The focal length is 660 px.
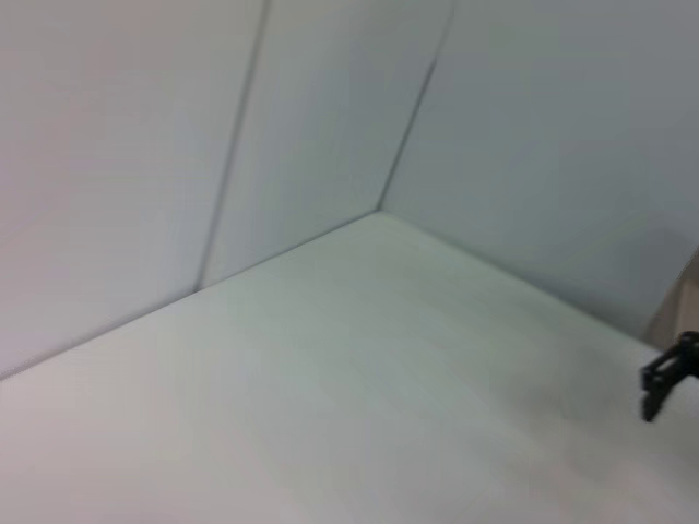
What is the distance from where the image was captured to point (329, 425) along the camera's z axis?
537mm

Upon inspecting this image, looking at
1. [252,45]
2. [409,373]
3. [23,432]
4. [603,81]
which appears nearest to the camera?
[23,432]

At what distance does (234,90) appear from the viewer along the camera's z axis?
21.19 inches

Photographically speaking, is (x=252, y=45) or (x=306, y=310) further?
(x=306, y=310)

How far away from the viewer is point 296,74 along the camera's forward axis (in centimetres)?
60.6

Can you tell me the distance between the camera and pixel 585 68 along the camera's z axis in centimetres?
80.0

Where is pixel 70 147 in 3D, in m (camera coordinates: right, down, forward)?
(-0.172, -0.074, 0.424)

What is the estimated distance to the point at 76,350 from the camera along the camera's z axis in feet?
1.708

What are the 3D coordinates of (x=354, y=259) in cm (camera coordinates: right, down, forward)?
(1.5, -0.7, 80.2)

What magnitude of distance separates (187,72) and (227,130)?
82 millimetres

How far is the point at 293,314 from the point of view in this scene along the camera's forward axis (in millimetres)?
658

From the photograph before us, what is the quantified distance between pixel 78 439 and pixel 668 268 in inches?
27.64

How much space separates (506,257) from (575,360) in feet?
0.672

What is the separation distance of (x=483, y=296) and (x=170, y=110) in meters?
0.477

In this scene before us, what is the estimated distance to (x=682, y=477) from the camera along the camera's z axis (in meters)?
0.627

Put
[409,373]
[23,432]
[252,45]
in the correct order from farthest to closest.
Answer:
[409,373] → [252,45] → [23,432]

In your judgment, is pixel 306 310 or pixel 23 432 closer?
pixel 23 432

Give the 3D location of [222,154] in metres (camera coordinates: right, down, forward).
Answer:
(-0.102, -0.094, 0.566)

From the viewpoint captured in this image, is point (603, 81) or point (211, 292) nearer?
point (211, 292)

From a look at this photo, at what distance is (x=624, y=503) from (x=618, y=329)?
0.356m

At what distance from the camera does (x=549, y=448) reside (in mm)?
603

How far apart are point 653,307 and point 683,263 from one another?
0.068 m

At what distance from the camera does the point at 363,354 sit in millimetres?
636
